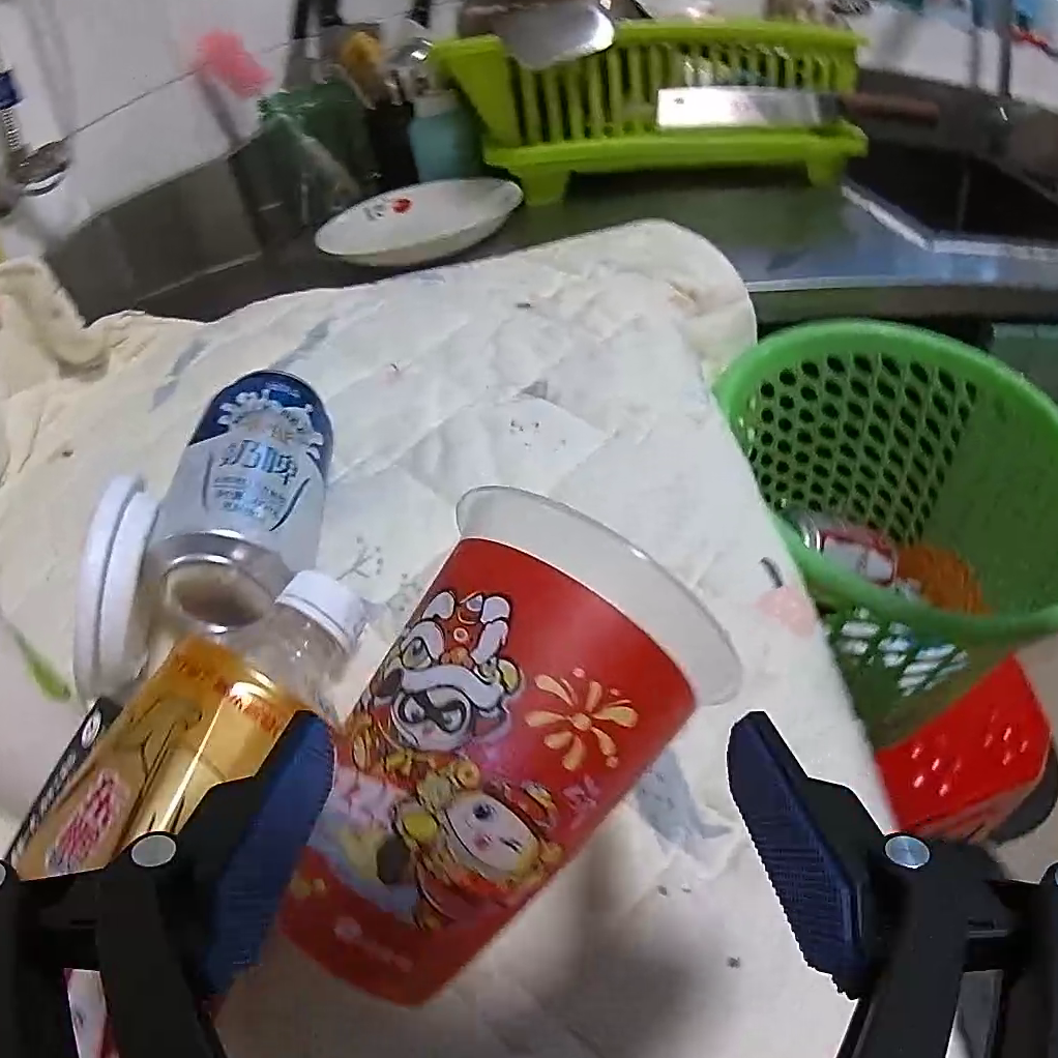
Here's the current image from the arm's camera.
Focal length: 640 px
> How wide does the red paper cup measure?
6.1 centimetres.
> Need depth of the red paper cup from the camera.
13.0 centimetres.
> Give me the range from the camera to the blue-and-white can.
20.1 centimetres.
